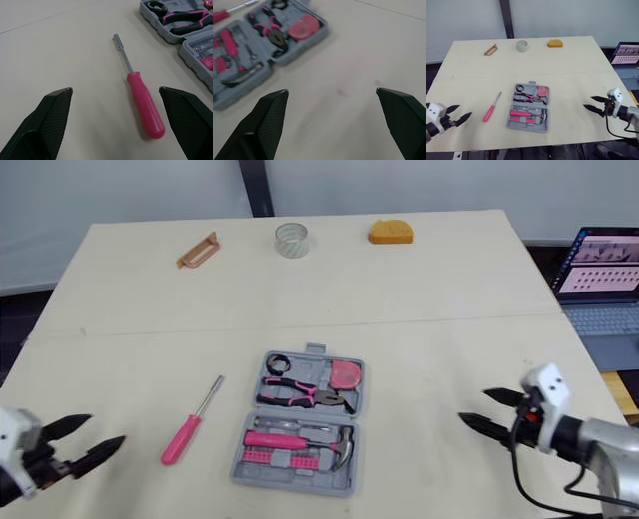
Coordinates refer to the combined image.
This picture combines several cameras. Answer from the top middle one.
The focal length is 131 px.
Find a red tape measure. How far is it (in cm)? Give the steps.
Location: (302, 26)
Opposite edges: (292, 37), (316, 19)
Size in pixels = sqrt((316 - 292)^2 + (37 - 19)^2) = 30 px
Physical size: about 5.6 cm
Distance from the camera = focal length * physical size / size in pixels = 131 * 5.6 / 30 = 24.5 cm
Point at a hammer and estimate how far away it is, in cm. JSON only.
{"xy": [248, 73], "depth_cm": 22.0}
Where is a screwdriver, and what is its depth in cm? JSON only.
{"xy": [220, 15], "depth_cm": 36.1}
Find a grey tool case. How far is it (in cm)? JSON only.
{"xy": [320, 34], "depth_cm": 23.2}
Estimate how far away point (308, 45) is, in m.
0.238
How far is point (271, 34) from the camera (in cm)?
25.0
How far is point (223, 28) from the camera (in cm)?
30.2
